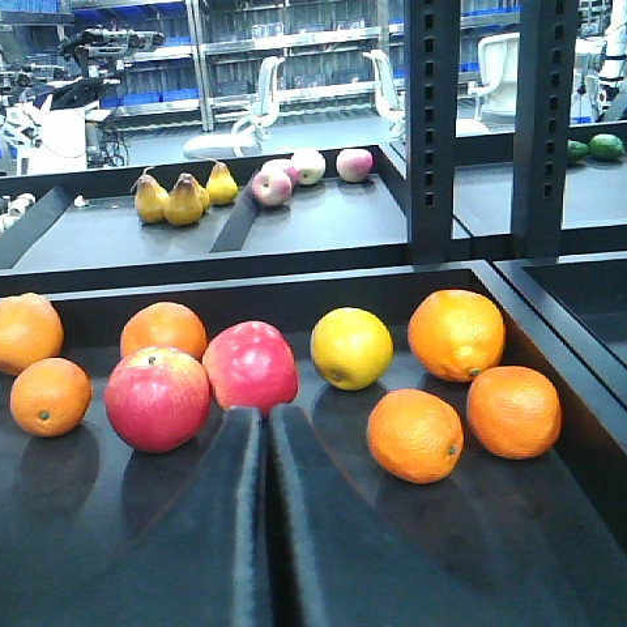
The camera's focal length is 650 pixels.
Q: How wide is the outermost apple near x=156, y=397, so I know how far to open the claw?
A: about 9.5 centimetres
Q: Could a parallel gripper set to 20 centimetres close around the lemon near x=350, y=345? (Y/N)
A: Y
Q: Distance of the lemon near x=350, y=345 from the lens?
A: about 64.0 centimetres
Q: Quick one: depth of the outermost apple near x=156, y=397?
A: about 56.8 centimetres
